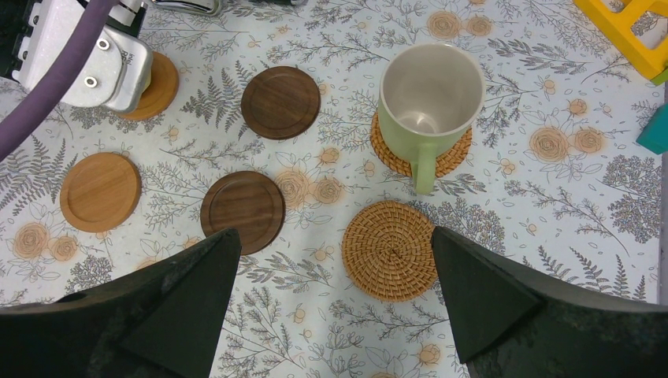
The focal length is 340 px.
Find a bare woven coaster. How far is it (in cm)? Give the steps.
Position in the image: (386, 248)
Opposite edges: (385, 201), (392, 300)
Apparent span = √((392 − 385)² + (300 − 201)²) = 99 px
Real span ≈ 9.8 cm
Distance = focal length × real span / apparent span = 340 × 9.8 / 99 = 33.7 cm
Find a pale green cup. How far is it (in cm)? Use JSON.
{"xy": [432, 82], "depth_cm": 30.7}
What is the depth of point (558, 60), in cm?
38.1
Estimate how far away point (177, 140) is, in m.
0.387
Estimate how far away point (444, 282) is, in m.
0.134
